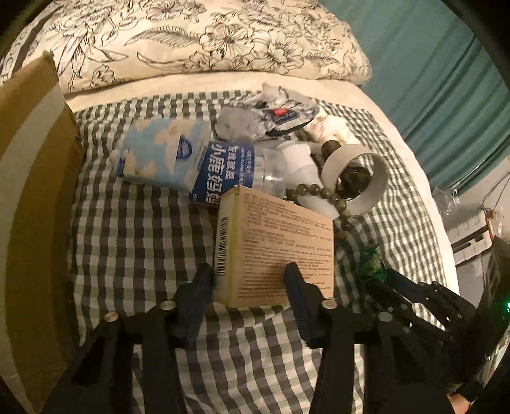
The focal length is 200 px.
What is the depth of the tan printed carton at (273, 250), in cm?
12.8
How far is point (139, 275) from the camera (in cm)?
14.6
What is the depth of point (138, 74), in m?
0.25
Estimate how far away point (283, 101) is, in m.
0.22
